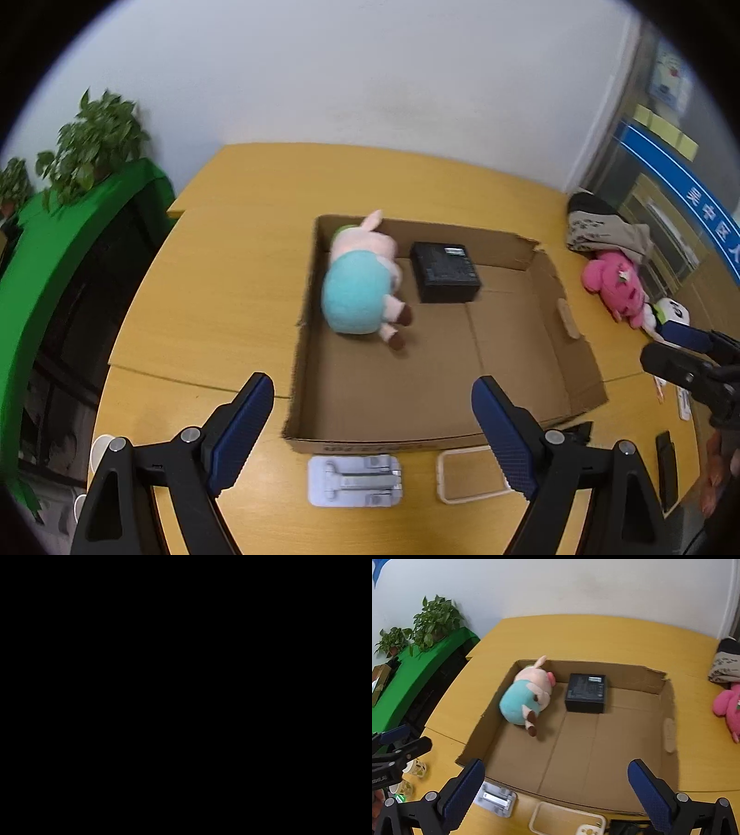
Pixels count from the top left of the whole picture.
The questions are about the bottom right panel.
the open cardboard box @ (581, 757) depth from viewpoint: 360 mm
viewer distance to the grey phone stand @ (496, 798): 330 mm
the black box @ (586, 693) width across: 96 mm
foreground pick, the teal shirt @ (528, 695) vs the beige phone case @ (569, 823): the beige phone case
